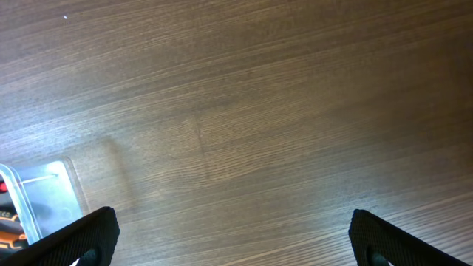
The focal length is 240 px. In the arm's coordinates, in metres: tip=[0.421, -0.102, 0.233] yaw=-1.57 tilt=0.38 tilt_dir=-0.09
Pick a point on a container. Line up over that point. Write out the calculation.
Container: pixel (40, 188)
Spot straight below the gripper: (228, 149)
Gap right in the picture: about -0.269 m
Gap up in the picture: about -0.059 m
Picture right, in the arm's axes = (cos(yaw), sin(yaw)) = (cos(-1.57), sin(-1.57)) = (0.001, -1.000)
Picture up, in the arm's axes = (-sin(yaw), cos(yaw)) = (1.000, 0.001)
Move = gap right * picture right + gap up * picture up = -0.269 * (0.001, -1.000) + (-0.059) * (1.000, 0.001) = (-0.059, 0.269) m
Goal = tip + move = (0.421, -0.102) + (-0.059, 0.269) = (0.362, 0.167) m
Length of the move = sqrt((-0.059)^2 + 0.269^2) = 0.275 m
Already lined up (within 0.02 m)? 0.275 >= 0.02, so no
